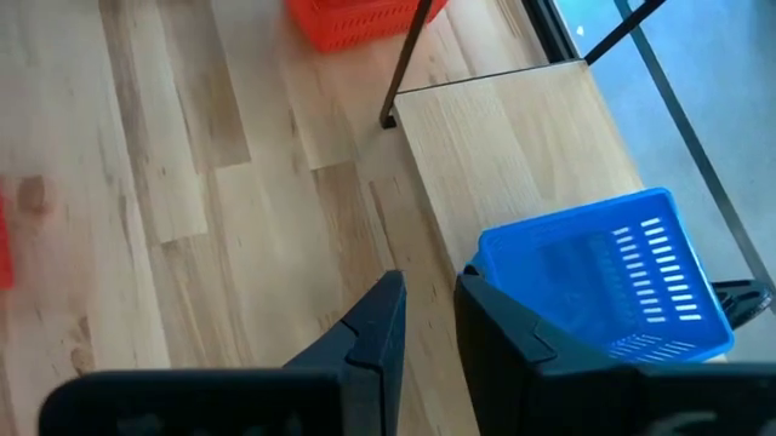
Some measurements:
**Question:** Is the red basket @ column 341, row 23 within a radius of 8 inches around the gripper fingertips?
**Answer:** no

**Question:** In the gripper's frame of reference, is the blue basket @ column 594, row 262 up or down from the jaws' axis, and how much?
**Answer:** 3.7 inches down

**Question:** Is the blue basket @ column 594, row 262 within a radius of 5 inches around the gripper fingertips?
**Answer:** no

